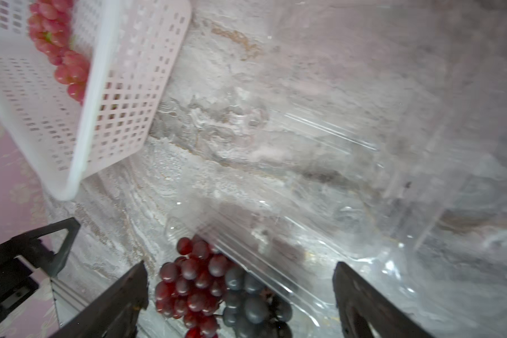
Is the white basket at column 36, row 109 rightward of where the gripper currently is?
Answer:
no
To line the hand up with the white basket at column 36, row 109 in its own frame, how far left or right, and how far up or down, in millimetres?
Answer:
left 287 and up 34
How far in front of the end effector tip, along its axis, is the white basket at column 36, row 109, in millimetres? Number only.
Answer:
209
